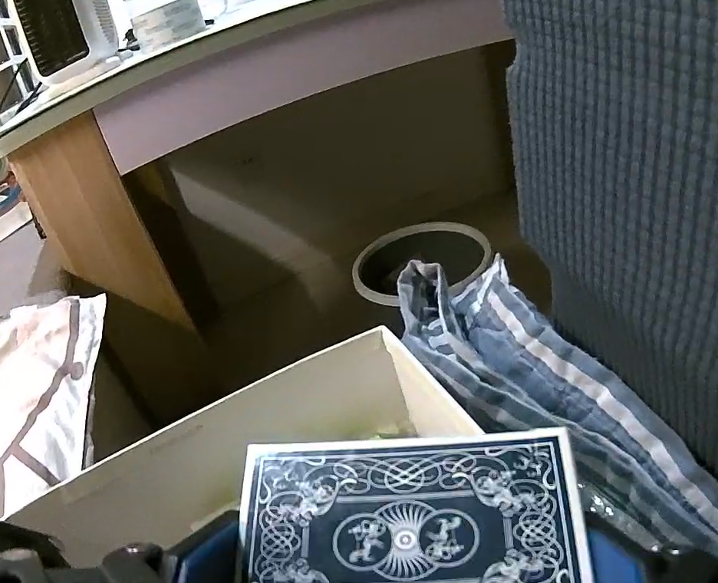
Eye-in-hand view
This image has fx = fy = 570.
What's the z-distance of the spot at column 561, row 16 from the camera (millimetres)? Don't use digits.
Answer: two hundred fourteen millimetres
From the camera's point of view, is the spot at column 716, row 334 or the spot at column 176, row 390 farther away?
Answer: the spot at column 176, row 390
Along the optical axis, what's the offset from the spot at column 527, row 437 to the spot at column 430, row 172 (millimetres)? Don't use digits.
Answer: one thousand four hundred ninety-three millimetres
